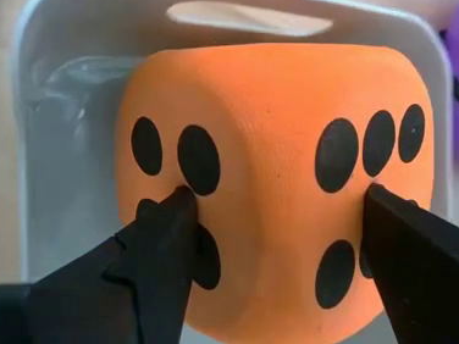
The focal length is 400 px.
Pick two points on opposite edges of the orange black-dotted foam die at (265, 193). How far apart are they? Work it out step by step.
Physical span ≈ 9.8 cm
Opposite edges: (117, 193), (430, 193)
Apparent span = 430 − 117 = 313 px
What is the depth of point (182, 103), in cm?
9.7
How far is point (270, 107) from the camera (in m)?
0.085
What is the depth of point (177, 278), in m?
0.082
